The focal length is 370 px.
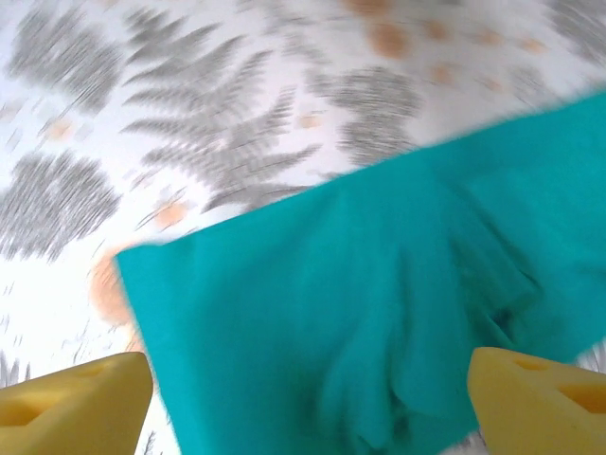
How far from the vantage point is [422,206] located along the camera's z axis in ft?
0.722

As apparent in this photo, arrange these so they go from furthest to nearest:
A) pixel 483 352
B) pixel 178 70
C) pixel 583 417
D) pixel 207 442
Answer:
1. pixel 178 70
2. pixel 207 442
3. pixel 483 352
4. pixel 583 417

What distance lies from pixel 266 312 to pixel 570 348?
17.7 cm

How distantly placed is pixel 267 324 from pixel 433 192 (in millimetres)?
125

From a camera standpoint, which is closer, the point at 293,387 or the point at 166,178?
the point at 293,387

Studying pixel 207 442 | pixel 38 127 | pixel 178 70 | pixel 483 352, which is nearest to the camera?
pixel 483 352

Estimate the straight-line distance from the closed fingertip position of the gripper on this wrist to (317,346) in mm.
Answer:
101

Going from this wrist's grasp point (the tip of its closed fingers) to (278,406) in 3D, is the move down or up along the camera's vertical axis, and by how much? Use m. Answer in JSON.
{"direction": "down", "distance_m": 0.052}

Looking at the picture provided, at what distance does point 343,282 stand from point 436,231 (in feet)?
0.213

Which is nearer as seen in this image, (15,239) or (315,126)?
(15,239)

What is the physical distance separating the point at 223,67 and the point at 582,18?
0.962ft

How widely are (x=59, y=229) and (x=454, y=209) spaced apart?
0.725 feet

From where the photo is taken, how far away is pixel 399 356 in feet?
0.640

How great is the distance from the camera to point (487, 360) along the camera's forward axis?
85 millimetres

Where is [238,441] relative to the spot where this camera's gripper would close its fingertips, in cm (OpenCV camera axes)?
(-3.3, 6.5, 7.9)

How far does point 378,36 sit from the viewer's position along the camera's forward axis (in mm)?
258

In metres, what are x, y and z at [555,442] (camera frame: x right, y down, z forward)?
(0.043, 0.037, 0.064)

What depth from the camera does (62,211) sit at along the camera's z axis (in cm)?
19.3

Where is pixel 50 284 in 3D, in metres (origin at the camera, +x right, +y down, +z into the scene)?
(-0.128, 0.029, 0.183)

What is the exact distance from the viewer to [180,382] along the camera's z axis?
176 mm

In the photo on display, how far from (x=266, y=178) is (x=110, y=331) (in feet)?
0.376

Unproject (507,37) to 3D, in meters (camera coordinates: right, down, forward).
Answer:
(0.154, -0.145, 0.279)

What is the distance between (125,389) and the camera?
0.267 ft

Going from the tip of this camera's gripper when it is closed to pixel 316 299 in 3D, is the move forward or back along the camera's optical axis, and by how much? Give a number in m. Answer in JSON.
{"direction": "forward", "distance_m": 0.103}

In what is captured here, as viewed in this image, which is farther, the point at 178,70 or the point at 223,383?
the point at 178,70

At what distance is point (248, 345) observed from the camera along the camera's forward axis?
184mm

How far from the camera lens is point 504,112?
0.260m
